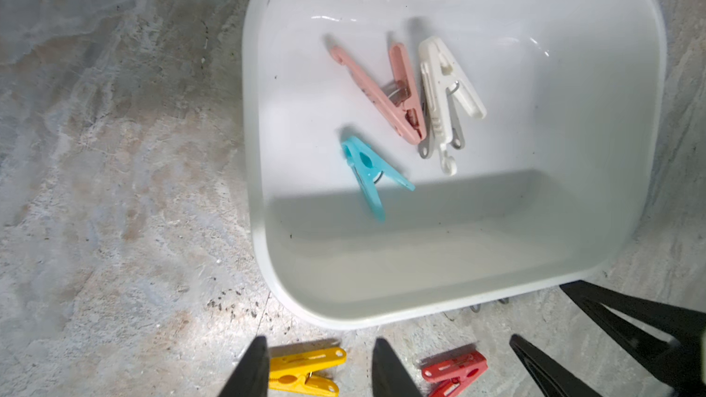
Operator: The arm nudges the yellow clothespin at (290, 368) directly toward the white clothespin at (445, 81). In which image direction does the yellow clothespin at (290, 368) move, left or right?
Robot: right
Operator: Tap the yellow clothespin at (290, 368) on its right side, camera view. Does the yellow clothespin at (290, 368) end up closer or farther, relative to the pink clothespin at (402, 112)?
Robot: farther
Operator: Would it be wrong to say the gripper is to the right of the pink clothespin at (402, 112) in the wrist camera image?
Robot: yes
